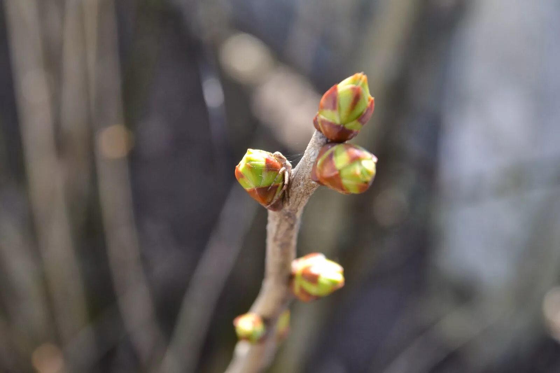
| straight-line distance the spot at <274, 174> to the twig @ <278, 260> | 0.5 inches. |
| depth at the twig @ <278, 260> | 2.4 inches. |
| the spot at <313, 268> distance to camera | 2.5 inches. |
| the spot at <281, 272> camera depth | 2.5 inches. |
| the spot at <341, 160> distance to camera | 1.9 inches. |
| viewer distance to the spot at <274, 174> | 2.1 inches. |
